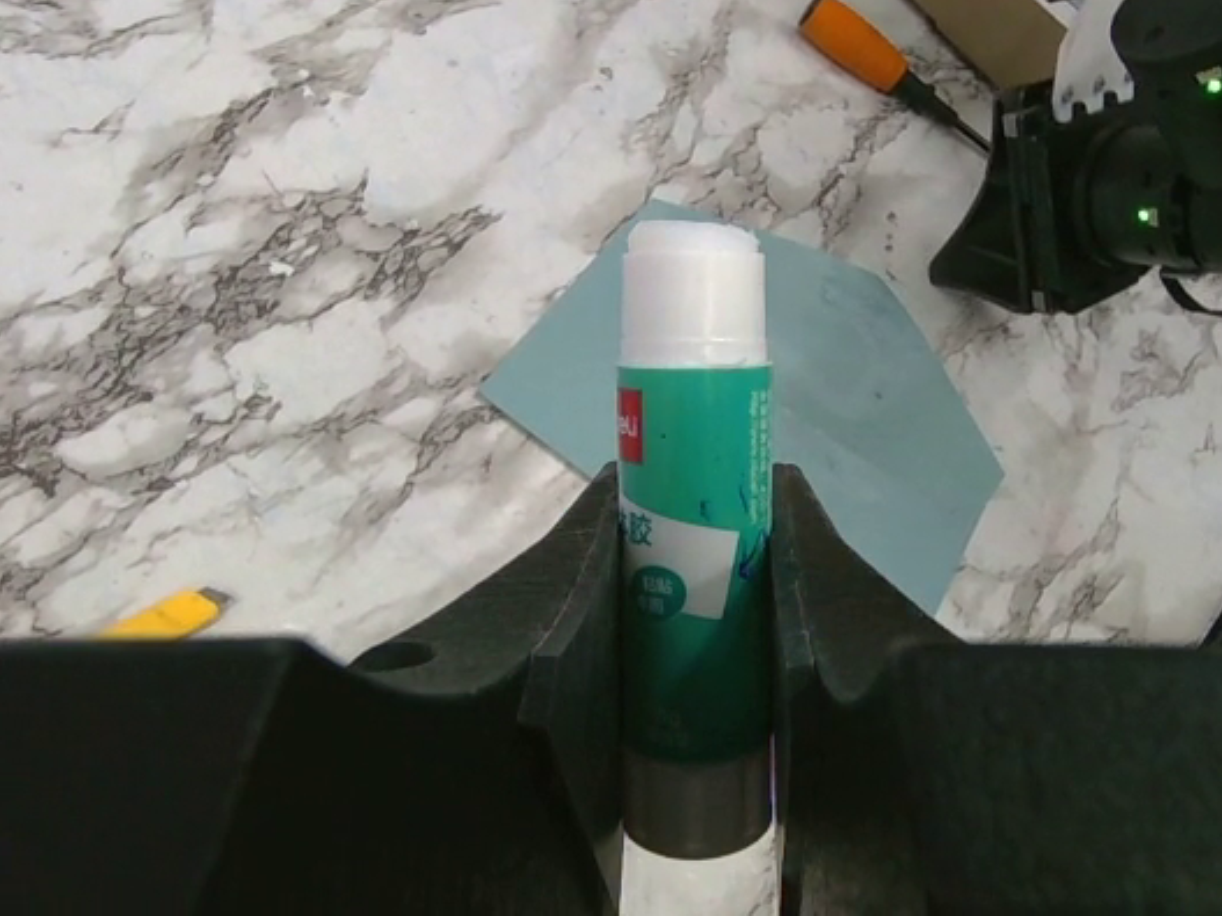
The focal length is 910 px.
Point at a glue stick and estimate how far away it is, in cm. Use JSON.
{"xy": [696, 369], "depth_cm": 10.4}
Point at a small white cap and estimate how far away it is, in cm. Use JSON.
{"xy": [689, 277], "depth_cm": 10.4}
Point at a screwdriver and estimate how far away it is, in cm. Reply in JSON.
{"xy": [835, 28], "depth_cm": 50.1}
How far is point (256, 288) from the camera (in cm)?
35.5
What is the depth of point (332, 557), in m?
0.33
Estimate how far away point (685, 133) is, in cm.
46.3
